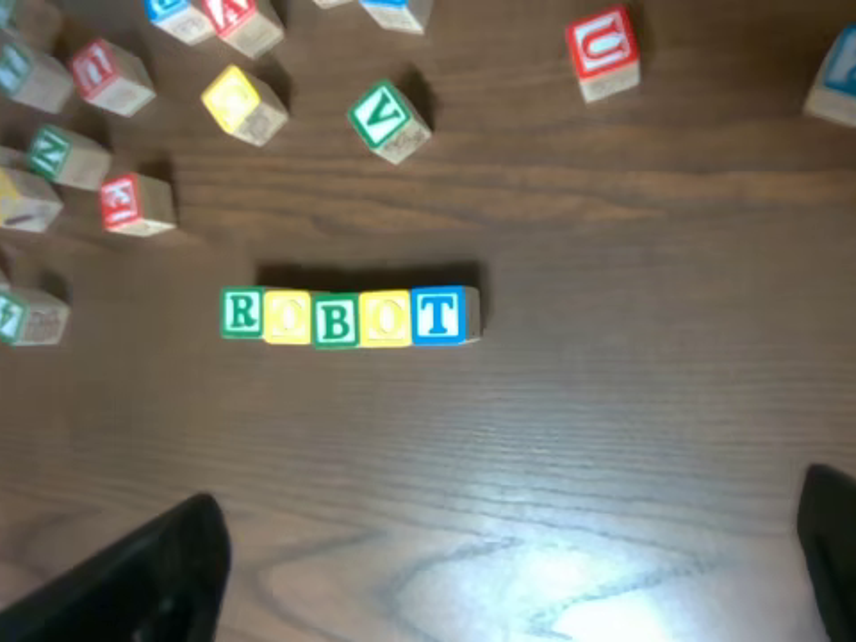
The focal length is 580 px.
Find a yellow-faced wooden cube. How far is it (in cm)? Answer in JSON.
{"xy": [384, 305], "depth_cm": 31.4}
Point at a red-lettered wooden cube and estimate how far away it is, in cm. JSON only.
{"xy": [138, 214], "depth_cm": 35.7}
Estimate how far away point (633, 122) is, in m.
0.309
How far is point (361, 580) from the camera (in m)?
0.353
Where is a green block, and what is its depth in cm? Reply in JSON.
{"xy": [332, 305], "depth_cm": 32.2}
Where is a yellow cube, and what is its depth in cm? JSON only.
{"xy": [284, 302], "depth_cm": 33.0}
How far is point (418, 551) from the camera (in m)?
0.343
